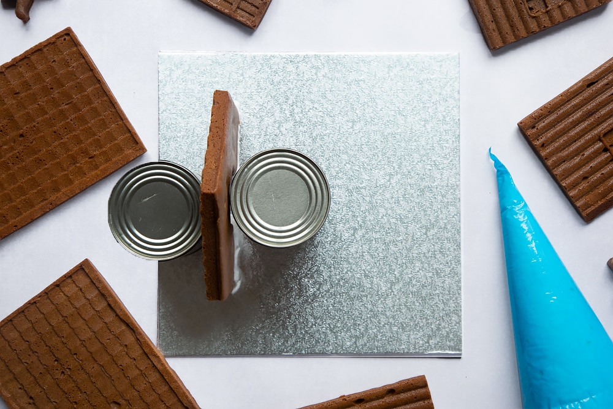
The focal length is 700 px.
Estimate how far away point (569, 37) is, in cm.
59.9
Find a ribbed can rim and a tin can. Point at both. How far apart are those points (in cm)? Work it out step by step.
Ribbed can rim: at (159, 213), depth: about 52.4 cm
Tin can: at (280, 197), depth: about 51.7 cm
Gap in the image plane: about 9.2 cm
Depth gap = 52.4 - 51.7 = 0.7 cm
Total distance = sqrt(gap in the image plane^2 + depth gap^2) = sqrt(9.2^2 + 0.7^2) = 9.2 cm
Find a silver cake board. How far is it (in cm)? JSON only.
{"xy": [363, 226], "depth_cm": 58.5}
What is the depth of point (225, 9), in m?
0.591
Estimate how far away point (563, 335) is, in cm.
56.6
